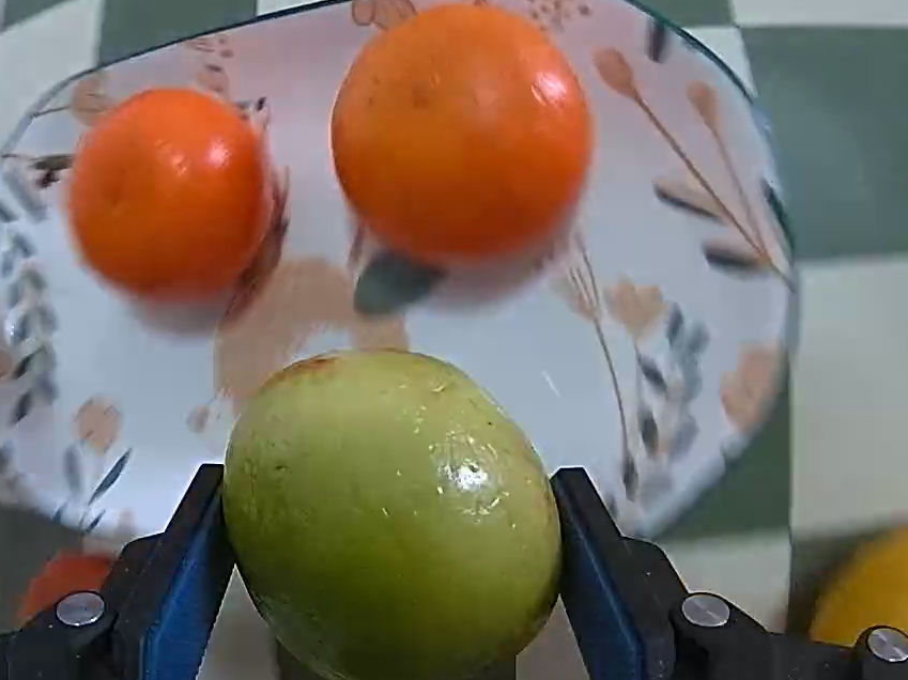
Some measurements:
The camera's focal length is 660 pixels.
1. Going by the image alone, is the orange at (462, 117) on the right or the left of the lemon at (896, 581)?
left
2. In the image, does the orange at (462, 117) appear up or down from the flowered plate at (635, 349)?
up
3. Is the orange at (462, 117) too broad to fit between fingers with a 0.1 meters opening?
no
4. The lemon is fixed in place; which horizontal direction should the flowered plate at (635, 349) be shifted to reach it?
right
5. Which vertical direction in the frame gets the orange at (462, 117) over to the lemon?
down
